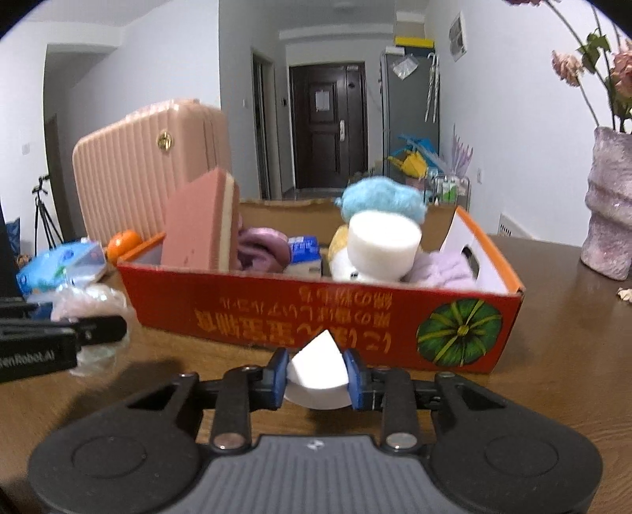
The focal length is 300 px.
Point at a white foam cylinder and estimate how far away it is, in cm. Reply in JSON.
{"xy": [382, 245], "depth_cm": 22.0}
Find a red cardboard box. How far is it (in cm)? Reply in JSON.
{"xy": [402, 325], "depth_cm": 18.2}
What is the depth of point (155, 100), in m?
2.20
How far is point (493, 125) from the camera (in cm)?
117.7
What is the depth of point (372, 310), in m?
0.18
